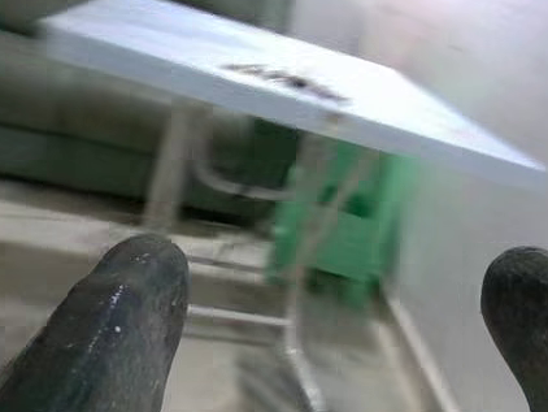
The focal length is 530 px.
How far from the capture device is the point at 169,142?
3.374 feet

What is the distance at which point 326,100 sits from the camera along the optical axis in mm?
794

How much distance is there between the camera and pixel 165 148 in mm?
1040

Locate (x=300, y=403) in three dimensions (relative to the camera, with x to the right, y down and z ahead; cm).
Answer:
(6.2, 44.9, 117.9)

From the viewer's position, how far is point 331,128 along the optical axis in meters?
0.773

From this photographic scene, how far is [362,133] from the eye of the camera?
0.783 m

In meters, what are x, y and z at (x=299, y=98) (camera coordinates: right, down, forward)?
(0.037, -0.151, 0.743)

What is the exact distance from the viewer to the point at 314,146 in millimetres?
1214

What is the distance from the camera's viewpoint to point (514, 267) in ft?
0.304

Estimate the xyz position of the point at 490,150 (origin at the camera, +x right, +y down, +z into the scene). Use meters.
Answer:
(0.356, -0.092, 0.850)

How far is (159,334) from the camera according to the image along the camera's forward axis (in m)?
0.086

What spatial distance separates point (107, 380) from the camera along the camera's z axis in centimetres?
6.3

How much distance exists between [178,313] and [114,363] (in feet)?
0.110

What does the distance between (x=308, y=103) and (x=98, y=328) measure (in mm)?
696
